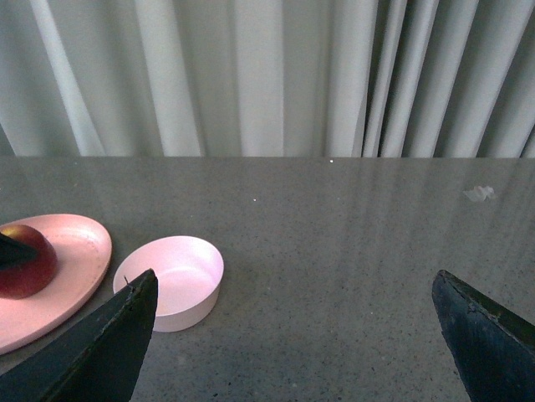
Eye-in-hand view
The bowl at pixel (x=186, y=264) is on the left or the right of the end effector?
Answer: left
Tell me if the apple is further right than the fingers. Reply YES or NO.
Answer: NO
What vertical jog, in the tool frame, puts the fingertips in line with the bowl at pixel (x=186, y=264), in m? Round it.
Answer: 0.21 down
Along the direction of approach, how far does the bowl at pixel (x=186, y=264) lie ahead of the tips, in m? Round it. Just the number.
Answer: 0.26
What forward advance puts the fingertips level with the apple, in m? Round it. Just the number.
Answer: 0.20
